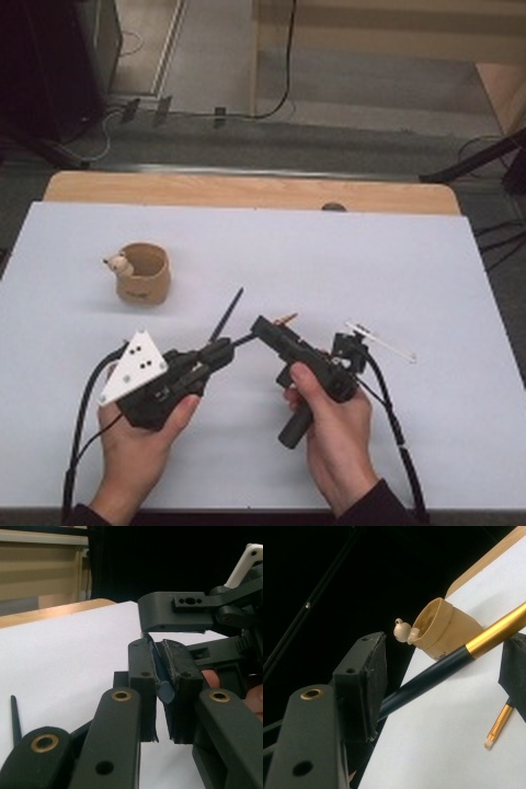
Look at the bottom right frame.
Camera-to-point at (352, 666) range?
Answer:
Approx. 8.1 centimeters
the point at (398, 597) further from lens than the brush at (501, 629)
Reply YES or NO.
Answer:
YES
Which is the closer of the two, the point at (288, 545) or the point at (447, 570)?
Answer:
The point at (288, 545)
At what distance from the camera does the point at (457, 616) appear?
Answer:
Approx. 29.0 centimeters
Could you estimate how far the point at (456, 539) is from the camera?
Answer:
Approx. 125.5 centimeters
